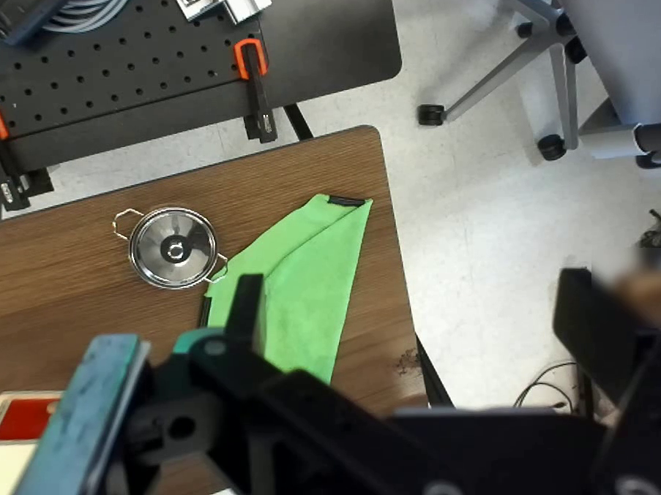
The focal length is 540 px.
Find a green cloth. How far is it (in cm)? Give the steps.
Location: (304, 252)
Edges: (228, 263), (350, 291)
Size in the image = √((350 - 228)² + (291 - 263)²) = 125 px
True size ≈ 16.3 cm
Depth = focal length × true size / size in the image = 540 × 16.3 / 125 = 70.4 cm
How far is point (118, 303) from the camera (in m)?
0.659
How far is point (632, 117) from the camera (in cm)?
89.4
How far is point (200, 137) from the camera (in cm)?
125.2
